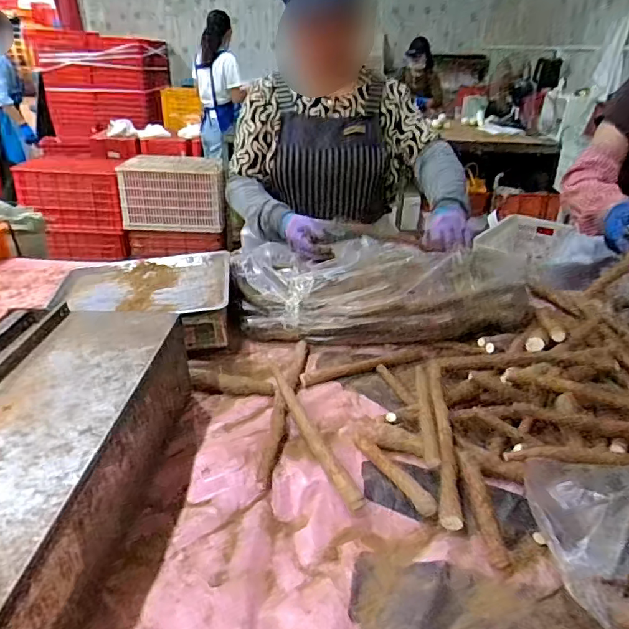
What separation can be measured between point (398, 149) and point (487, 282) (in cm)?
42.5

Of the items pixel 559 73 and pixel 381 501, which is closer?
pixel 381 501

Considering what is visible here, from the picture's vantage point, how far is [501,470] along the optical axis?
65.3 centimetres

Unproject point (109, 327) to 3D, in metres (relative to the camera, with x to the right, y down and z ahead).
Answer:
(-0.297, 0.018, 0.719)

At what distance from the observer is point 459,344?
89.3 cm

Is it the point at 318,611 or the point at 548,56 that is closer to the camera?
the point at 318,611

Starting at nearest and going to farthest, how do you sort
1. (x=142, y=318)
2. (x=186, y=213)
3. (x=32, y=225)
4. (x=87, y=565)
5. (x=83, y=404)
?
1. (x=87, y=565)
2. (x=83, y=404)
3. (x=142, y=318)
4. (x=32, y=225)
5. (x=186, y=213)

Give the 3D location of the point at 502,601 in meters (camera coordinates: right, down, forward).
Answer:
(0.201, 0.308, 0.533)

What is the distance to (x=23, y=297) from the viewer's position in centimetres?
110.5

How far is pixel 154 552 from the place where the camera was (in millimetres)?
578

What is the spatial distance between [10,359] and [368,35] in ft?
3.098

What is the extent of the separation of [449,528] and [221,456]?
31.5 cm

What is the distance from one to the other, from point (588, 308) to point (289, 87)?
788mm

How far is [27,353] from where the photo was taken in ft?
2.160

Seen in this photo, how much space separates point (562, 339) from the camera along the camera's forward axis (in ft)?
2.651

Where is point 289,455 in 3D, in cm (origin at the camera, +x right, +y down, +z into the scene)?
(-3.5, 20.1, 70.6)

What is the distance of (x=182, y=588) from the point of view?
1.780 ft

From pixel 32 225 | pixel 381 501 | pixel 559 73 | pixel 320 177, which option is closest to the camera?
pixel 381 501

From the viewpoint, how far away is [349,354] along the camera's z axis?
0.933 m

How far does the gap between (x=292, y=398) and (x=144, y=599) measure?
331mm

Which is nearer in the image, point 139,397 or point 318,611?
point 318,611

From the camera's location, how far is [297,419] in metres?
0.748

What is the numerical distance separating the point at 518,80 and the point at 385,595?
2.655 metres
